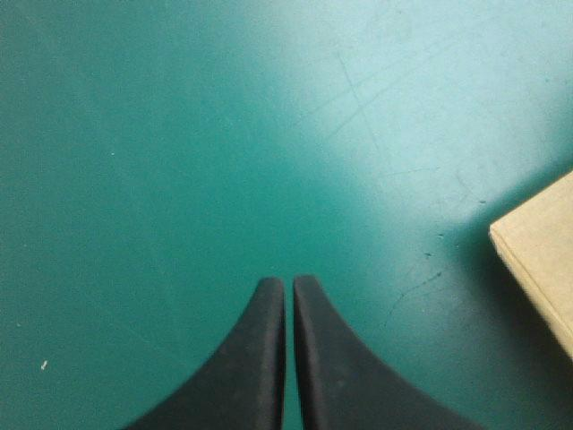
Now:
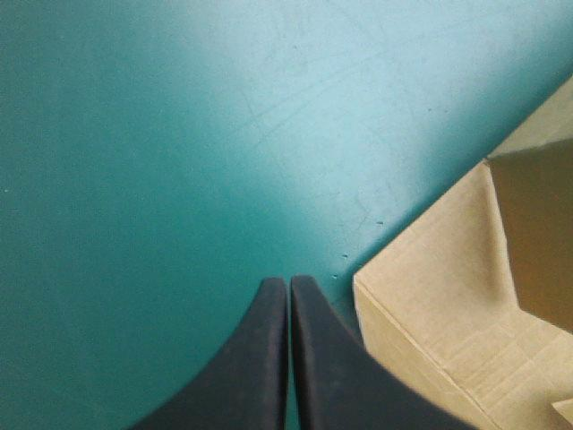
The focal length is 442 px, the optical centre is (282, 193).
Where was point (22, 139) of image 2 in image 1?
[128, 105]
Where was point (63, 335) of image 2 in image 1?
[161, 292]
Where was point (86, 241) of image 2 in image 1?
[184, 205]
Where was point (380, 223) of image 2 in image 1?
[483, 202]
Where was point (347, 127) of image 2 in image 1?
[452, 98]
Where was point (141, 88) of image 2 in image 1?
[240, 56]
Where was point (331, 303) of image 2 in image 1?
[423, 282]
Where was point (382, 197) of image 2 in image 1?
[486, 175]
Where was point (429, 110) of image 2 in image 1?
[547, 81]
